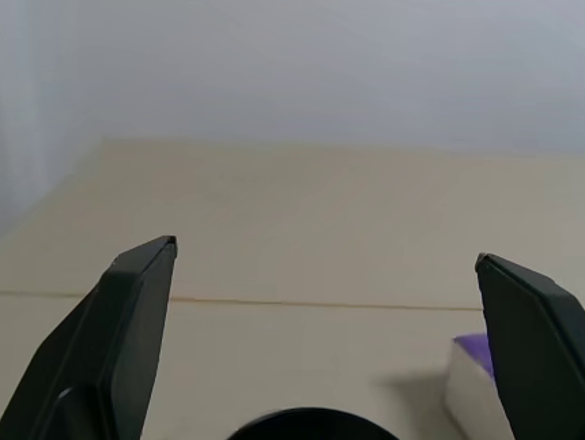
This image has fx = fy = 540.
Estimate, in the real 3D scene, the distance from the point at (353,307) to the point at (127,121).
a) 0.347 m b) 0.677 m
b
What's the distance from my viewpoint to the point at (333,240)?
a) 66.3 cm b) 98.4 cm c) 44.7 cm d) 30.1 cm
a
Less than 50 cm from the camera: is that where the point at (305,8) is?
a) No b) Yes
a
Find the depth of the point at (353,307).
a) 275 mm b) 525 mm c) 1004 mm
b
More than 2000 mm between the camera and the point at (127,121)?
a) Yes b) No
b
